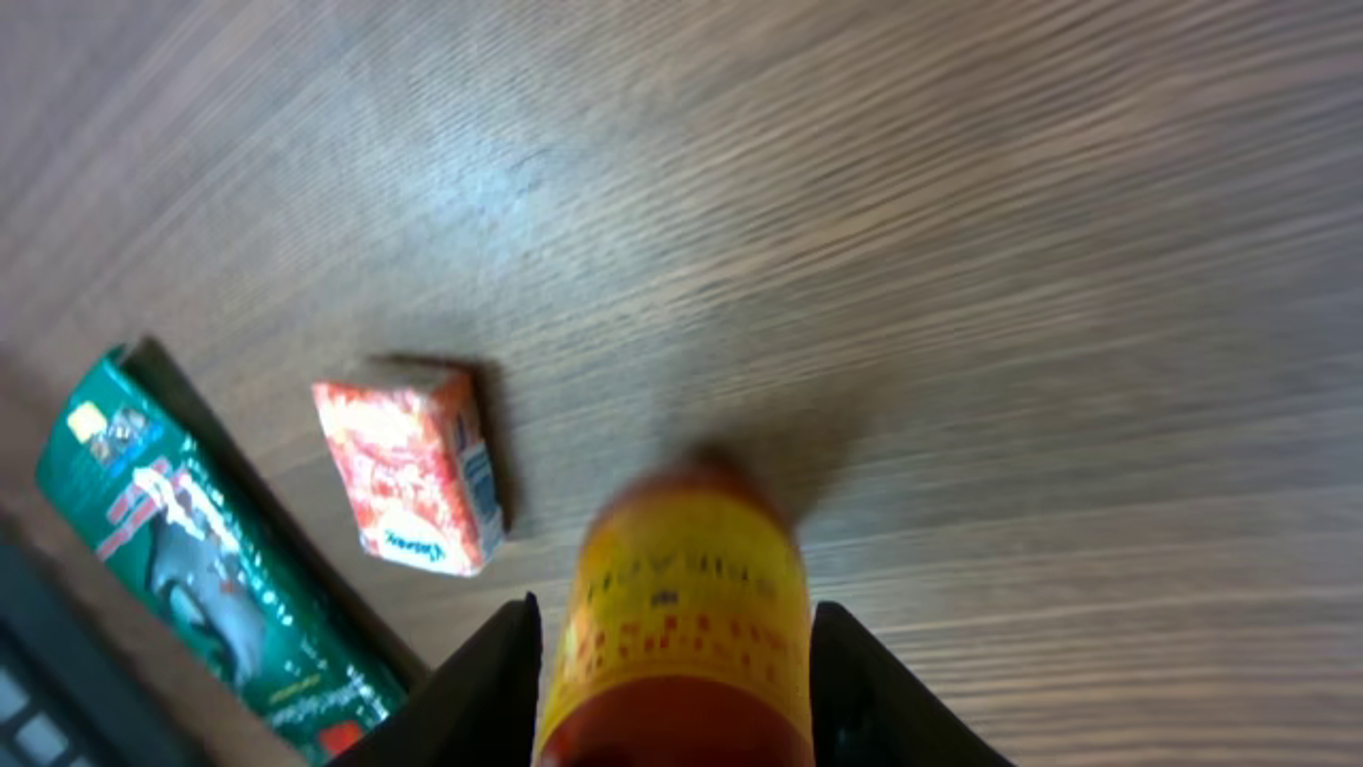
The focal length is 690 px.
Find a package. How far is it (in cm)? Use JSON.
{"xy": [399, 414], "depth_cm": 22.8}
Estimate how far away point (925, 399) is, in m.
0.190
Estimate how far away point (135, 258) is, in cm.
28.4
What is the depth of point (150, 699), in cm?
45.9
